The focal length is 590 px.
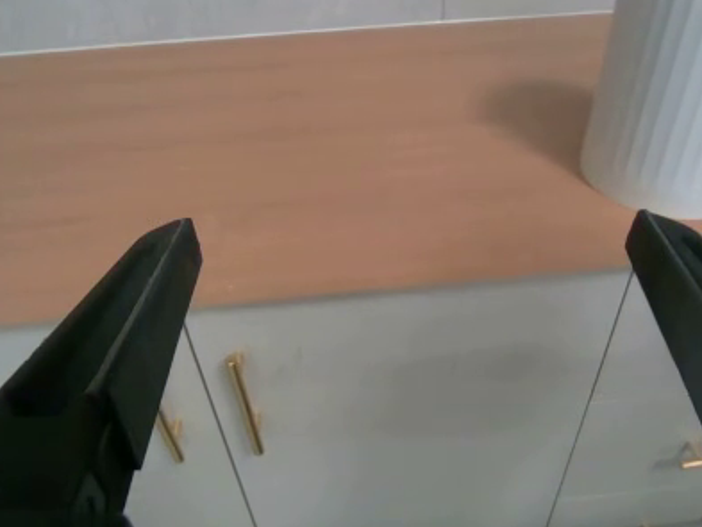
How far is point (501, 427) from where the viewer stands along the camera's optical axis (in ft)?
2.06

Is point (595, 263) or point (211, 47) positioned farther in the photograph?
point (211, 47)

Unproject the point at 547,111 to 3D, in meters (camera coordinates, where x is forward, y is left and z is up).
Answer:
(0.642, -0.221, 0.170)

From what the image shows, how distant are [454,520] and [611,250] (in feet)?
1.69

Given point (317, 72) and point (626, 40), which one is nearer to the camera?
point (626, 40)

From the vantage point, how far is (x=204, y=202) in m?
0.55

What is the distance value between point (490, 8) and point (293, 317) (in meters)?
0.67

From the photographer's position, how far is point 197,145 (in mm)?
630

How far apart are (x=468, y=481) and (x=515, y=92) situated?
0.48m

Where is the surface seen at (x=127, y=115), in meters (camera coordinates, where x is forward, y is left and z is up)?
(0.698, 0.264, 0.176)

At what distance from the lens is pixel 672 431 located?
2.241 ft

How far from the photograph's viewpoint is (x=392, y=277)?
45.3 cm

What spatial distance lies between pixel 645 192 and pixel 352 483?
17.76 inches

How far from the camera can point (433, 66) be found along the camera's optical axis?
0.76 meters

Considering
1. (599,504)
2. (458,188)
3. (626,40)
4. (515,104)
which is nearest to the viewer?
(626,40)

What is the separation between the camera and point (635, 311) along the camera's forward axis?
0.50 m

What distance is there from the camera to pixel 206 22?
87.0 cm

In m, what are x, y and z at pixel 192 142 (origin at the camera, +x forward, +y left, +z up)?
(0.634, 0.171, 0.131)

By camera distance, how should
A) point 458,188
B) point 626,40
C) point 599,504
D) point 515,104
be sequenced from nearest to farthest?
1. point 626,40
2. point 458,188
3. point 515,104
4. point 599,504

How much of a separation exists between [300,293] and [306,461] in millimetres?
266

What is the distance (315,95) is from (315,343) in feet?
1.15

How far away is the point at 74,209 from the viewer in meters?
0.55

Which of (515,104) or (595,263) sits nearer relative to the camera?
(595,263)
